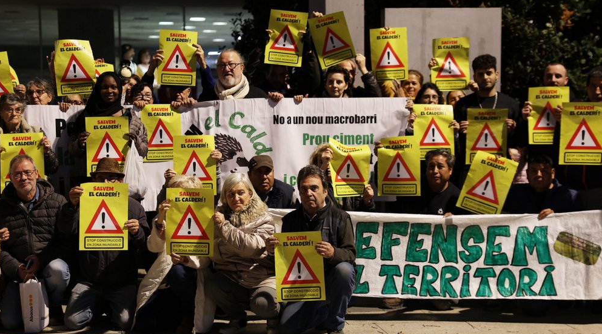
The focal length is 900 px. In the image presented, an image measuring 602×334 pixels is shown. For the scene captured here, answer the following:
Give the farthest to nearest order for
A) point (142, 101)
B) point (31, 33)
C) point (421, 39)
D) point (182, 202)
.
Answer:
point (31, 33)
point (421, 39)
point (142, 101)
point (182, 202)

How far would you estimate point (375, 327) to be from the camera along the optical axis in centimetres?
752

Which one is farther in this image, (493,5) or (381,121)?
(493,5)

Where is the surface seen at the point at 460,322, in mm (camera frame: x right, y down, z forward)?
(1355, 1325, 7700)

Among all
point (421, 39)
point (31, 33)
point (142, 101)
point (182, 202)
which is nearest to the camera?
point (182, 202)

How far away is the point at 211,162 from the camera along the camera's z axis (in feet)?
25.8

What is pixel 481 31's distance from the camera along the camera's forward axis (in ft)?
33.7

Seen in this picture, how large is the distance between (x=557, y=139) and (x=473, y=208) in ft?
3.70

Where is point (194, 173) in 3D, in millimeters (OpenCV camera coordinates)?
(-929, 53, 7828)

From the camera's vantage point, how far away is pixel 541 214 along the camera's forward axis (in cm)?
786

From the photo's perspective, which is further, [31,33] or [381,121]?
[31,33]

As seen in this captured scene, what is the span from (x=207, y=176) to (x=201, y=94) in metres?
1.27

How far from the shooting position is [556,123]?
8284mm

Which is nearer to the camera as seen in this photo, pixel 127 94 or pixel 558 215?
pixel 558 215

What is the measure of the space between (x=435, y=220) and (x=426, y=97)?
55.3 inches

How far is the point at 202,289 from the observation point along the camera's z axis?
7.24 metres

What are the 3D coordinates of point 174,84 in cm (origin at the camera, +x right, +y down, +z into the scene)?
(-118, -77, 844)

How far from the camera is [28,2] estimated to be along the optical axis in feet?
56.2

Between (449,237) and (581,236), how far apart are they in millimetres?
1140

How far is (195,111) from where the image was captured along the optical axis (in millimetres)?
8604

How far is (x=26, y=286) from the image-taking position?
7260mm

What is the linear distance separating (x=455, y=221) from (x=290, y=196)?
1473 mm

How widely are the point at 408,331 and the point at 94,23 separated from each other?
11.8m
